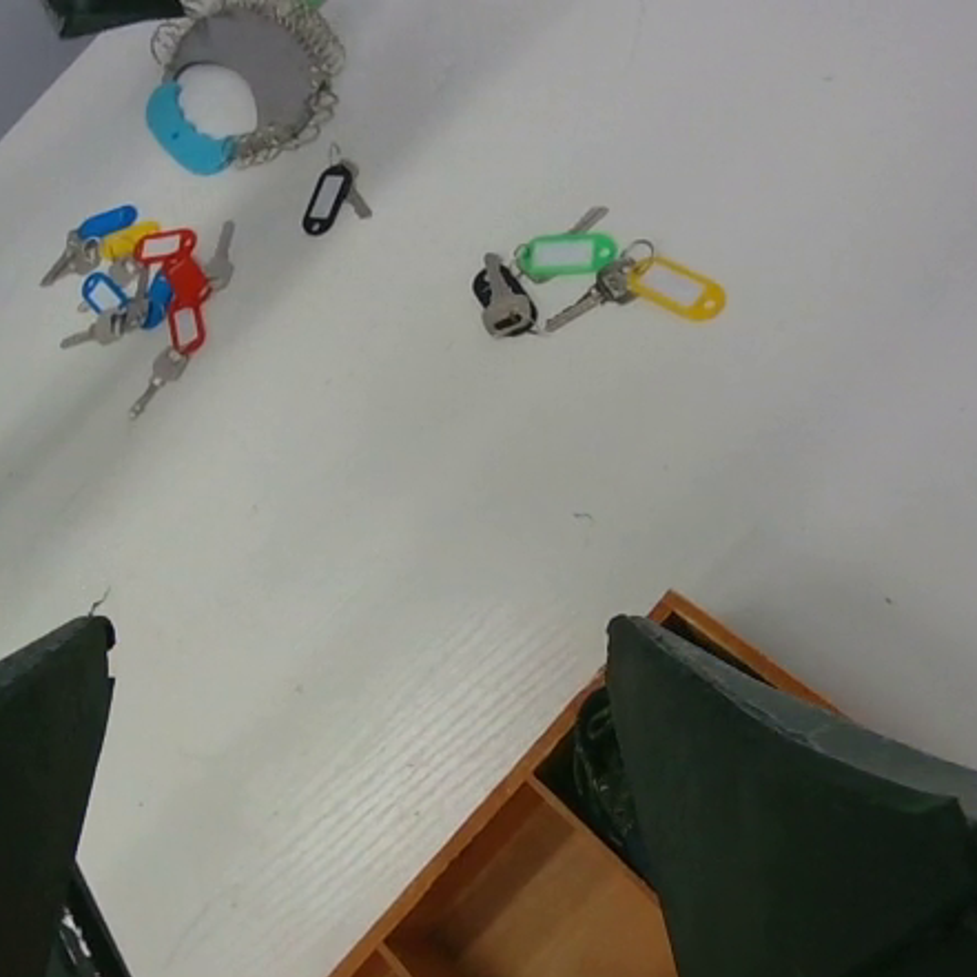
From the hand's current position, the brown wooden divided tray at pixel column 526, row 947 is to the right.
For the fingertips to be even with the green-tagged key, the arm must advance 30.9 centimeters.
To center on the green-tagged key, the arm must translate right.
In the pointing direction, the distance still to close between the jaws and the brown wooden divided tray is 0.6 centimeters.
